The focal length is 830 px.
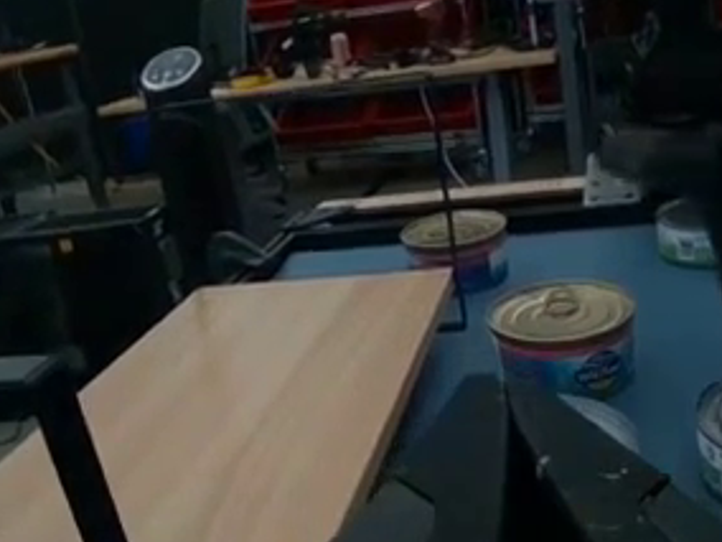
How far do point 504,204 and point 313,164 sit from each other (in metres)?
2.938

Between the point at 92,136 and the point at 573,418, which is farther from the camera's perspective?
the point at 92,136

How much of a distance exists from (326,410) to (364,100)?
3.238 meters

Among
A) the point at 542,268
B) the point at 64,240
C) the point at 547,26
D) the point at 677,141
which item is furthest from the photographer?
the point at 547,26

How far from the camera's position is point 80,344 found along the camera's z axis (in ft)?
8.307

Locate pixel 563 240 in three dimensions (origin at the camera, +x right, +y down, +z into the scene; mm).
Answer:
(173, -26, 689)

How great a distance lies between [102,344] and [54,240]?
13.05 inches

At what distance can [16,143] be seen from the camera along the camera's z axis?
3.618 m

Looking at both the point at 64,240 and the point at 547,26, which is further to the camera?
the point at 547,26

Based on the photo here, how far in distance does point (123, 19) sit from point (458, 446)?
431.2cm

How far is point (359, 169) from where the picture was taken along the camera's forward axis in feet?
11.988

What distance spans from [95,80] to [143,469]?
3.984m

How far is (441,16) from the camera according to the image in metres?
3.055

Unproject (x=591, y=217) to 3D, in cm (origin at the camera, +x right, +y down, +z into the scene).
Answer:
(20.4, -4.7, 71.5)

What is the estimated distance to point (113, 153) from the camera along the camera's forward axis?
373.7cm

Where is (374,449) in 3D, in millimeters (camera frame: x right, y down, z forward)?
(7, 78, 363)

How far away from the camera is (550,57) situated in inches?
101.68

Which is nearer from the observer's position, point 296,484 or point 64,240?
point 296,484

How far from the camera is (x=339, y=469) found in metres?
0.352

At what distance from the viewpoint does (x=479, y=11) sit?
10.170 ft

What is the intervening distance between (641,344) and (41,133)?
3.551 metres

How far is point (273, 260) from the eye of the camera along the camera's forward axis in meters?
0.756

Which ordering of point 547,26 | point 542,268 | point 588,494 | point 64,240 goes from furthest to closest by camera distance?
point 547,26 > point 64,240 > point 542,268 > point 588,494
